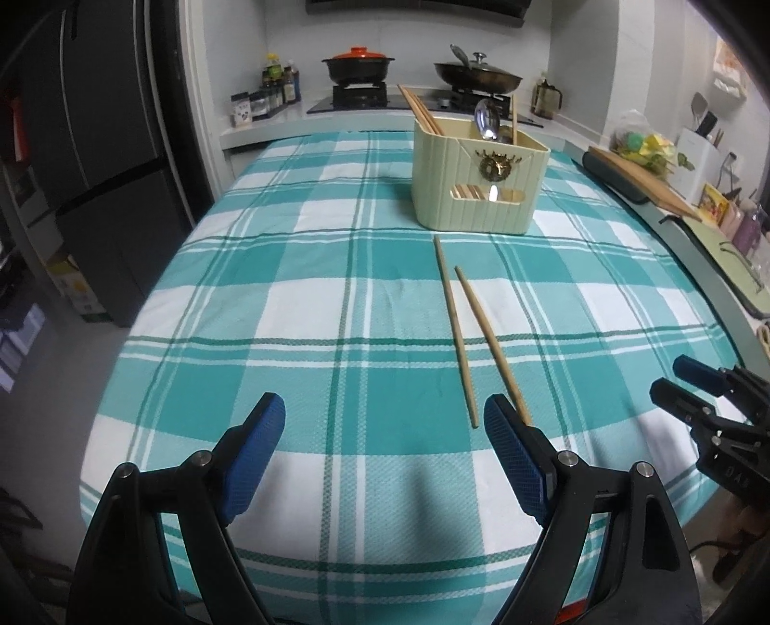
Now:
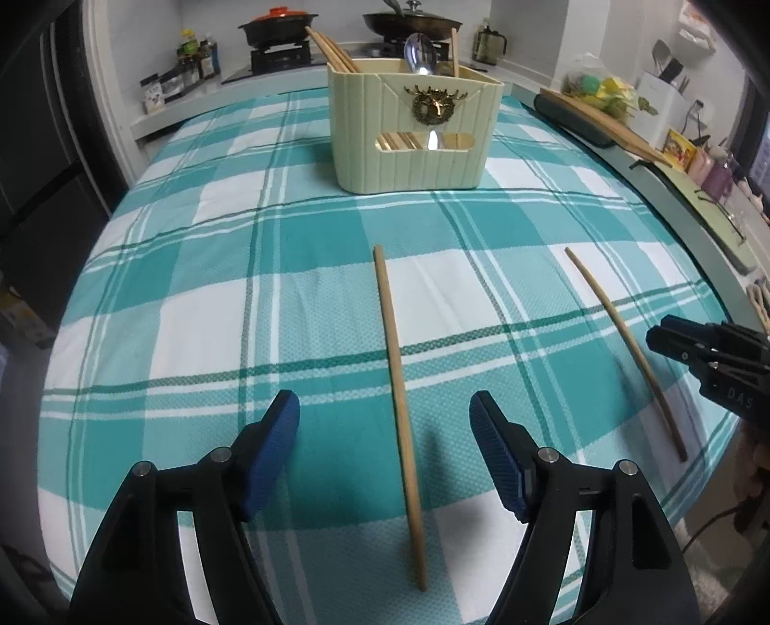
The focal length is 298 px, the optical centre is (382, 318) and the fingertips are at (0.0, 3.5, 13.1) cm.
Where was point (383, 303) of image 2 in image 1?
[450, 309]
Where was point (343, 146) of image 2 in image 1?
[425, 191]
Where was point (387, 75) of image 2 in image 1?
[464, 140]
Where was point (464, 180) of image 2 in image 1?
[515, 227]
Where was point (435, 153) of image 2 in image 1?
[495, 203]
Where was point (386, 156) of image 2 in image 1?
[457, 202]
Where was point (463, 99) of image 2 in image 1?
[518, 162]
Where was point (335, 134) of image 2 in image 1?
[418, 180]
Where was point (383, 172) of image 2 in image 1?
[454, 215]
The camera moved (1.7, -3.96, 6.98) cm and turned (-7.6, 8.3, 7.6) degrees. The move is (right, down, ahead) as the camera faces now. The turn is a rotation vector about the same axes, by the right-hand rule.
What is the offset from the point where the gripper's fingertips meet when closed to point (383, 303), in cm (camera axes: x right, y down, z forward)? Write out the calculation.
Same point in image 1: (450, 309)
Lens distortion: small
Corrected for the turn = (450, 309) rotated by (7.6, -8.3, -7.6) degrees = (402, 264)
Parallax in y = 264 - 303 = -39 px
Pixels from centre = 264 - 318 = -54 px
Depth = (focal length * move down - pixels from centre * move ahead) / parallax = (298 * (-3.96) - (-54) * 6.98) / (-39) = (-1180.08 - (-376.92)) / (-39) = -803.16 / (-39) = 20.6 cm
Right of the camera = (x - centre x) * depth / focal length = (383 - 382) * 20.6 / 298 = 0.1 cm
Down from the camera = (y - centre y) * depth / focal length = (303 - 318) * 20.6 / 298 = -1.0 cm
Offset = (right, down, depth) - fingertips = (0.1, -1.0, 20.6) - (0.0, 3.5, 13.1) = (0.1, -4.5, 7.5) cm
Would the fingertips close on that exact spot? no
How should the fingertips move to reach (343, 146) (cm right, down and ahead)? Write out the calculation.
Same point in image 1: (425, 191)
Lens distortion: too large to triangulate
Depth ~ 23.5 cm
Right of the camera ~ -3.5 cm
Down from the camera ~ -15.5 cm
Offset = (right, down, depth) - fingertips = (-3.5, -15.5, 23.5) - (0.0, 3.5, 13.1) = (-3.5, -19.0, 10.4) cm
Would the fingertips close on that exact spot? no
